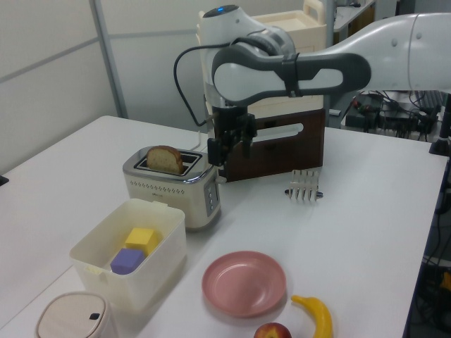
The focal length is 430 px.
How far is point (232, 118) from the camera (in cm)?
86.9
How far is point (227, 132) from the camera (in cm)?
89.6
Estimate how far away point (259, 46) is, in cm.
70.8
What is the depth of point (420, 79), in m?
0.607
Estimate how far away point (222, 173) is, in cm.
93.5
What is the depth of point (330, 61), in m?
0.623
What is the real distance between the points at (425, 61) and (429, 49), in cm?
1.6
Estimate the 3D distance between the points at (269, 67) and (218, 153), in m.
0.272
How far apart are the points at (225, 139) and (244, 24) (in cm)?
24.1
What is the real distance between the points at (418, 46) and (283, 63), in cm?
18.7
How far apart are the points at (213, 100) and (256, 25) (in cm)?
16.9
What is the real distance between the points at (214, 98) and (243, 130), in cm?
11.4
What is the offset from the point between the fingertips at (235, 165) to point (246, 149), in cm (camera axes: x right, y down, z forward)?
2.5, -3.8, 1.5
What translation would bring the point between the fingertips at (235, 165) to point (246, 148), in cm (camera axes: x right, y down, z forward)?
2.5, -4.1, 1.2
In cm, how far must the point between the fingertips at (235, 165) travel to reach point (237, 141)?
6.7
